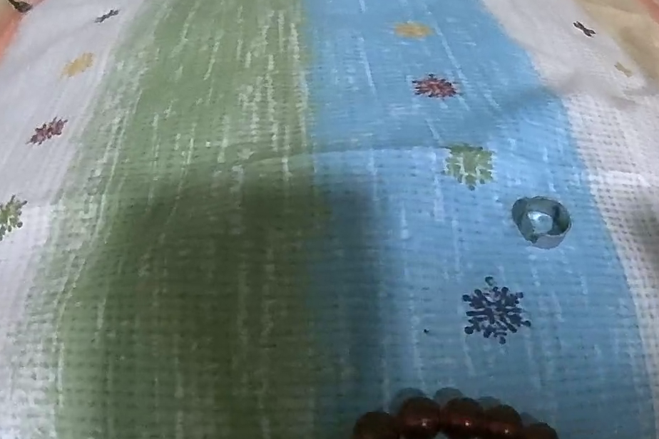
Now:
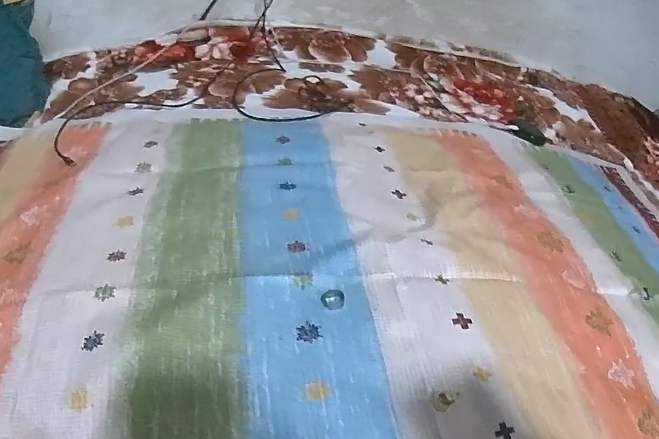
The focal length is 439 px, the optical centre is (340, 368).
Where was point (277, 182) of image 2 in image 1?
out of view
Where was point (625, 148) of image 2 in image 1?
out of view
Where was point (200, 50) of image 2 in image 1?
out of view
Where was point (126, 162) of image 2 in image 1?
out of view
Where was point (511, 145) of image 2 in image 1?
out of view
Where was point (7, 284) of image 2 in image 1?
out of view
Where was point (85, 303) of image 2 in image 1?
out of view
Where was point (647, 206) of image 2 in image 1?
out of view
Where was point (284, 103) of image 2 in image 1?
out of view
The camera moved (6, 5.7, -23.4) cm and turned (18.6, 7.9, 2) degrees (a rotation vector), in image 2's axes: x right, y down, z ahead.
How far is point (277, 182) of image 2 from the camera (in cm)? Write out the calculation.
Match in image 1: out of view, so can't triangulate
Depth ≈ 50.2 cm
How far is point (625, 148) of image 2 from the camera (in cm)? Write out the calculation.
Match in image 1: out of view, so can't triangulate
Depth ≈ 81.6 cm
